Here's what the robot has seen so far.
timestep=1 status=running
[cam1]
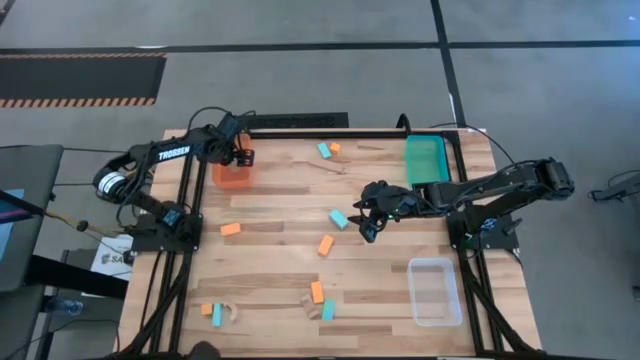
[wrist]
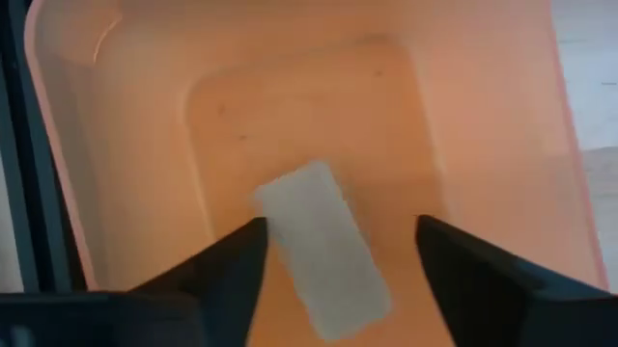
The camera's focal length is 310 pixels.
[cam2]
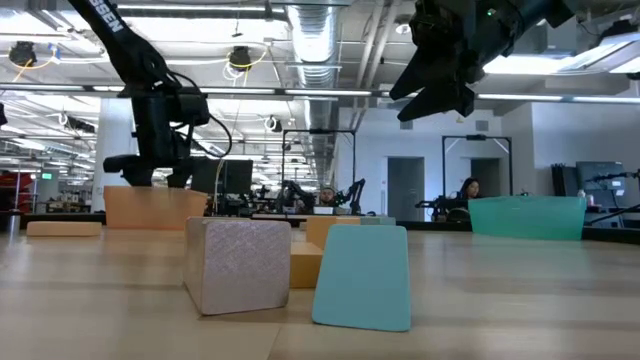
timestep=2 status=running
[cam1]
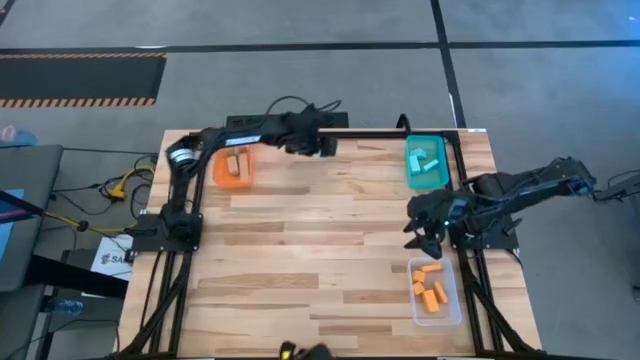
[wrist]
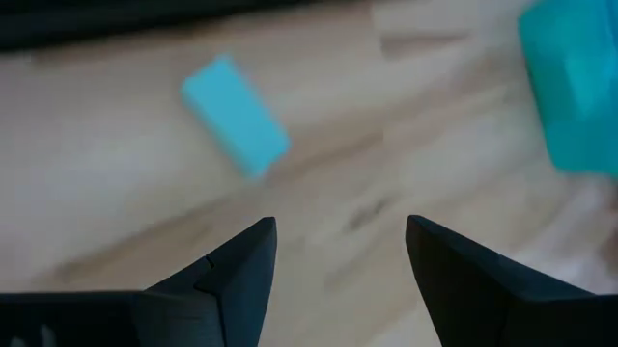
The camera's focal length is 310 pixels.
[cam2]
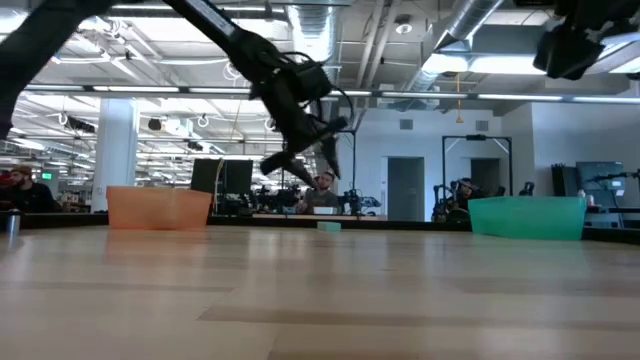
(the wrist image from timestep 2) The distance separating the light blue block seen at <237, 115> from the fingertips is 9.1 cm.
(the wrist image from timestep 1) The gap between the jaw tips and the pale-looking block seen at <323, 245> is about 1.9 cm.
